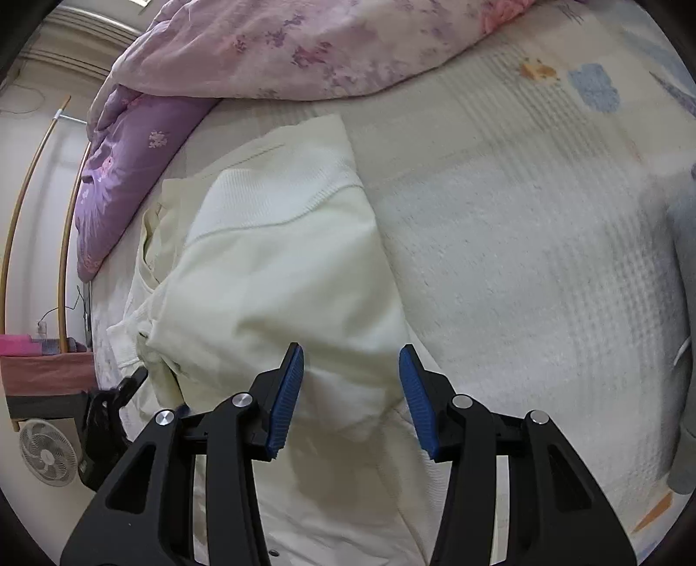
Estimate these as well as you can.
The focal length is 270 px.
Input: Give me the range from the camera to the spot at pixel x=416, y=495. (Unit: mm)
Output: 175mm
Input: If I'm looking through this camera, how far away is the spot at pixel x=508, y=338 in mm?
Output: 164mm
Input: Check the photo: how much farther is the spot at pixel x=187, y=96 than the spot at pixel x=430, y=325 in mm?
Output: 94mm
Input: Of the spot at pixel x=268, y=82 and the spot at pixel x=549, y=352, which is a longer way from the camera?
Output: the spot at pixel x=268, y=82
